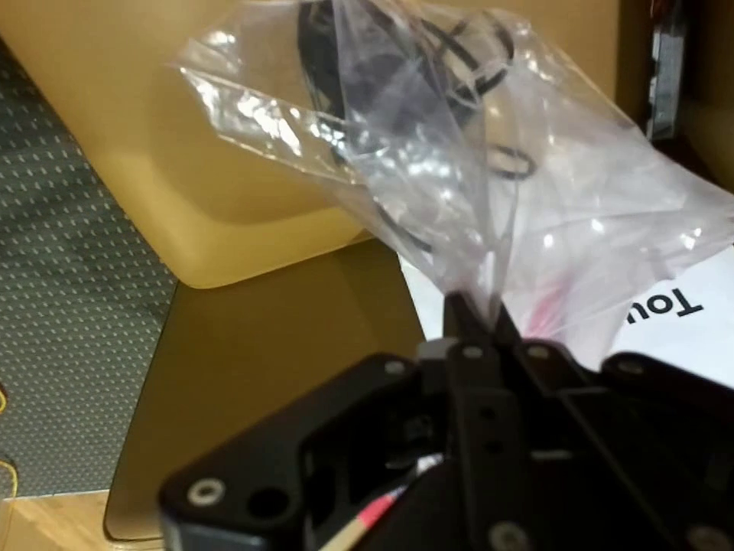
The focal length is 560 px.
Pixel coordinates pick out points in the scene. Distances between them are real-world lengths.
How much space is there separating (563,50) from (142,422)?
1.475ft

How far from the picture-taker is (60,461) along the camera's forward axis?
1564 mm

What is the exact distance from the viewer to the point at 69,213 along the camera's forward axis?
1023 mm

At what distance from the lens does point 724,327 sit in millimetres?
358

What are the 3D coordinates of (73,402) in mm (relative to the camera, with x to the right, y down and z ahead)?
(-721, 312, 1393)

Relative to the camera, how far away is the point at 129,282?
114.0 centimetres

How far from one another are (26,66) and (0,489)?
5.519 feet

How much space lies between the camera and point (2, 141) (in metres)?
0.93

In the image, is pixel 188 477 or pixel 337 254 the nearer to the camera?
pixel 188 477

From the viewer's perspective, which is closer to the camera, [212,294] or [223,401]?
[223,401]

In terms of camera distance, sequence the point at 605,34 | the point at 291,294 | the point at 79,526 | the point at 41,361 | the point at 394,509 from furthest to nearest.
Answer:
the point at 79,526
the point at 41,361
the point at 291,294
the point at 605,34
the point at 394,509

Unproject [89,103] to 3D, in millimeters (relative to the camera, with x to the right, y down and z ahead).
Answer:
(-204, -126, 416)

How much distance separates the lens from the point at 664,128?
0.47 m

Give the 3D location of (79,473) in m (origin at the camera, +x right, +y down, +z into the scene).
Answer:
(-0.818, 0.564, 1.612)

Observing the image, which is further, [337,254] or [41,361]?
[41,361]

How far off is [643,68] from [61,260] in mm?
1049

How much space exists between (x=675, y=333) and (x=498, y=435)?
32.7cm

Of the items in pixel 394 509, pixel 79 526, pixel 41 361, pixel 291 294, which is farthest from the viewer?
pixel 79 526

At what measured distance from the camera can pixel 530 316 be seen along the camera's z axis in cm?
16.9

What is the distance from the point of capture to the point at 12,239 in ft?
3.47

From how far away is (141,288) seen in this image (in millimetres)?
1150

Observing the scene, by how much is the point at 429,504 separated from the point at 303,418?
1.14 inches

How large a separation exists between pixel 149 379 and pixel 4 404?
1.13 meters
